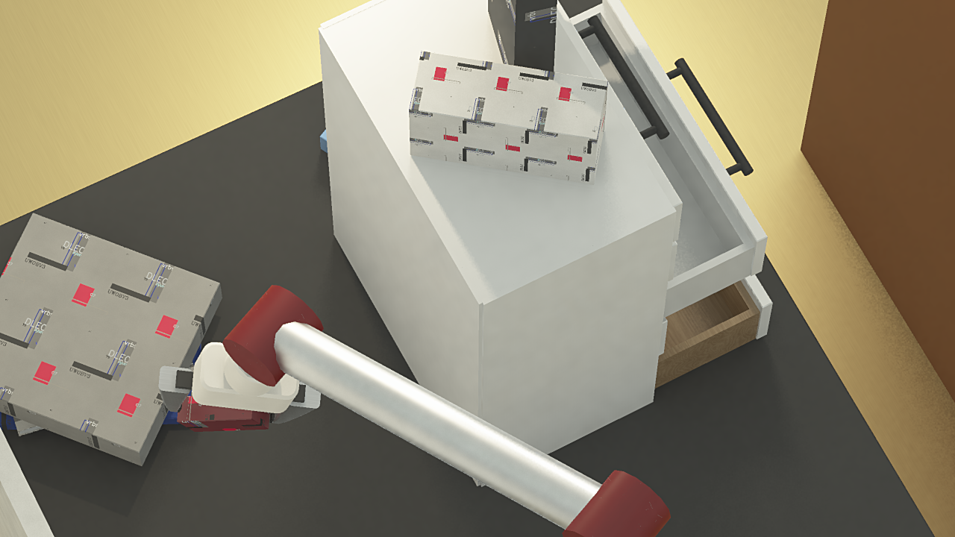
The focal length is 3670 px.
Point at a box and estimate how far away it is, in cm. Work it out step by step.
Position in the image: (220, 418)
Opposite edges: (179, 411), (266, 429)
Size in pixels = sqrt((266 - 179)^2 + (429 - 411)^2) = 89 px
True size ≈ 8.6 cm
Depth = focal length * true size / size in pixels = 3670 * 8.6 / 89 = 354.6 cm
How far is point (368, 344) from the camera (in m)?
3.766
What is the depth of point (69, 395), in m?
3.671
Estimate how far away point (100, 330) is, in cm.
370.1
